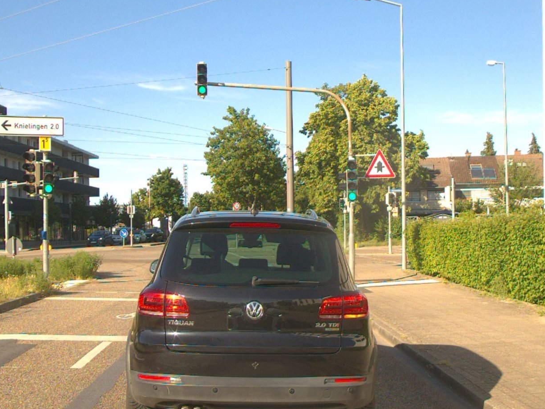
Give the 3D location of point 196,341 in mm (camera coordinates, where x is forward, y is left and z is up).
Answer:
(4678, 495, -853)

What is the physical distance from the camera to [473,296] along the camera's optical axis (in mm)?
14814

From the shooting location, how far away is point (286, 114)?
170ft

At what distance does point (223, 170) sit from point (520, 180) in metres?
26.5

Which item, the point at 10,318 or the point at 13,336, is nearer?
the point at 13,336

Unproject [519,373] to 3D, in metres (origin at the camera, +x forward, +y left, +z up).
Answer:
(7.18, -2.46, -1.61)

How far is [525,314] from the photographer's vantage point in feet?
38.6

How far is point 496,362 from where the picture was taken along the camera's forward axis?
7.73 metres

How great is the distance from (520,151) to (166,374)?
77.5m

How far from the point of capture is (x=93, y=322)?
1188 cm

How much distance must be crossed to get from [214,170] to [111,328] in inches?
2201

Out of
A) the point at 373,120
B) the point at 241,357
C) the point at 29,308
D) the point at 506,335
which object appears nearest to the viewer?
the point at 241,357

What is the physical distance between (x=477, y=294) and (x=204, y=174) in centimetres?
5591

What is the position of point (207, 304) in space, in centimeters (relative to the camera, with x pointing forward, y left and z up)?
(465, 42, -61)

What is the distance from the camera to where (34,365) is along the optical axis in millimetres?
8038

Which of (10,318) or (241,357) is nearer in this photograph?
(241,357)

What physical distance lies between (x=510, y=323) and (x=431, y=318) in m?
1.28

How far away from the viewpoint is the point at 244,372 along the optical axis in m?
4.56

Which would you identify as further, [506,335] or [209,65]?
[209,65]

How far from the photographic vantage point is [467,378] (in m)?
6.99

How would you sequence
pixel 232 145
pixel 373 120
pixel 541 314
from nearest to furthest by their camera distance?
pixel 541 314 → pixel 373 120 → pixel 232 145

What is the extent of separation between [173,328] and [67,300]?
11129mm

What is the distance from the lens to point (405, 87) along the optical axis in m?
23.9
